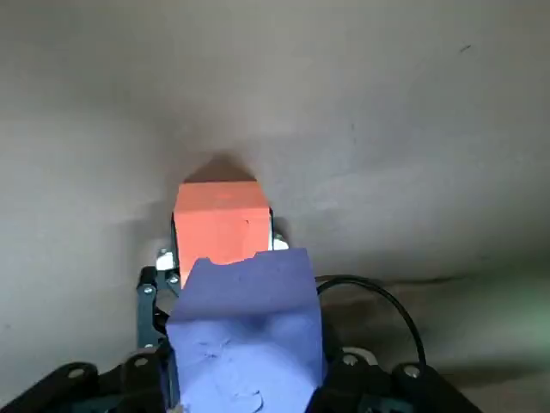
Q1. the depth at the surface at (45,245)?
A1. approx. 10.6 in

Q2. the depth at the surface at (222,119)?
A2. approx. 9.9 in

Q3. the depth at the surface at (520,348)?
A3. approx. 16.2 in

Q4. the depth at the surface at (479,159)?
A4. approx. 11.8 in

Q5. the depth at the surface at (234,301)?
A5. approx. 5.0 in

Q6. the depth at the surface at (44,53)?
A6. approx. 8.6 in

